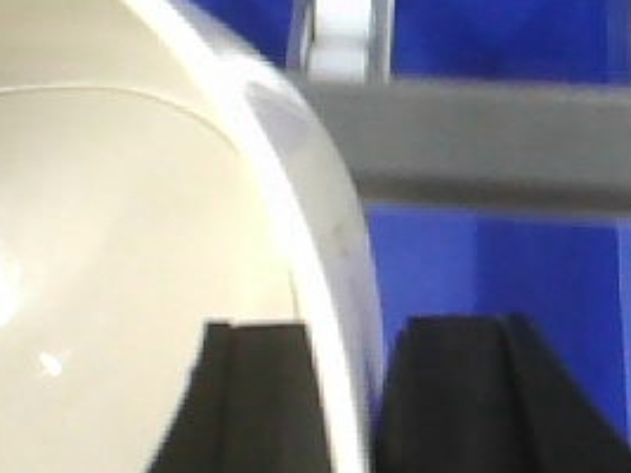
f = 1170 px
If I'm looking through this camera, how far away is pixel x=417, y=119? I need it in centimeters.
44.2 cm
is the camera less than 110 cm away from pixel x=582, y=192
Yes
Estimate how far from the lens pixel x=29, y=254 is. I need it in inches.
6.9 in
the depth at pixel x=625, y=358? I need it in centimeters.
77.6 cm
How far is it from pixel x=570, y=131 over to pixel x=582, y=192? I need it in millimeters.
38 mm
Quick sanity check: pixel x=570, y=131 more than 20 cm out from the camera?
Yes
